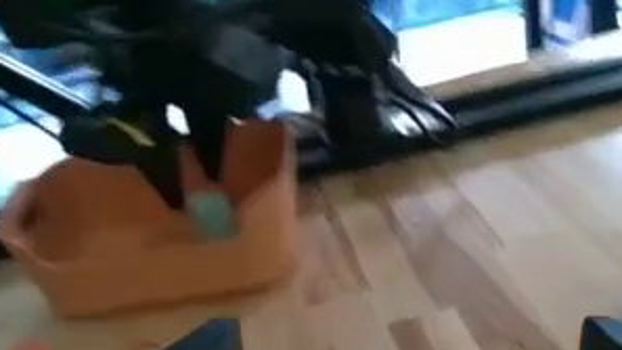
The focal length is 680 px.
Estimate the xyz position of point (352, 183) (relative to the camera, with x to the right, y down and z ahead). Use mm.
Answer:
(37, 8, 593)

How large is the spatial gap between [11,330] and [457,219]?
335 mm

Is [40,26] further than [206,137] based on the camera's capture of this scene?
No

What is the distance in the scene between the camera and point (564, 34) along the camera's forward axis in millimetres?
2598

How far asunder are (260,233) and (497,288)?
6.21 inches

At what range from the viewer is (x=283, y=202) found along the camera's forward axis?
46.1cm

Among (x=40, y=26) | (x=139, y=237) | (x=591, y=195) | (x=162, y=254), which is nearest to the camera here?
(x=40, y=26)

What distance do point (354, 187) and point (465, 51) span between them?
9.159 ft

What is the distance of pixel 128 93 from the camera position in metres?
0.44

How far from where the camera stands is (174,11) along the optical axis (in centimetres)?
42.7

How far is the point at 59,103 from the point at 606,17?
235.1cm

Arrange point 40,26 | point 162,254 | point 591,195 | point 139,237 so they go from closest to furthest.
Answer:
point 40,26 → point 162,254 → point 591,195 → point 139,237

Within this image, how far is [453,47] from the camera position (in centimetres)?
330.4

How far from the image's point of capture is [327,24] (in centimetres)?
55.2

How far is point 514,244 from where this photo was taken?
46.4 centimetres

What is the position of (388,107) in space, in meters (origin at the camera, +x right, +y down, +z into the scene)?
(0.073, -0.061, 0.633)

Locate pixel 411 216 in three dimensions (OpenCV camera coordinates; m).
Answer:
(0.079, 0.033, 0.526)

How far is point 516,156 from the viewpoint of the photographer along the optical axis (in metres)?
0.58

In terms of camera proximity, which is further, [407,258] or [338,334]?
[407,258]

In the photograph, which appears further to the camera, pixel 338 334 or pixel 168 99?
pixel 168 99

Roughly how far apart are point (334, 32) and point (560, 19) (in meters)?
2.31

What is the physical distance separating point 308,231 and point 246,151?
8.2 cm

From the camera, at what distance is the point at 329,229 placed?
0.53m
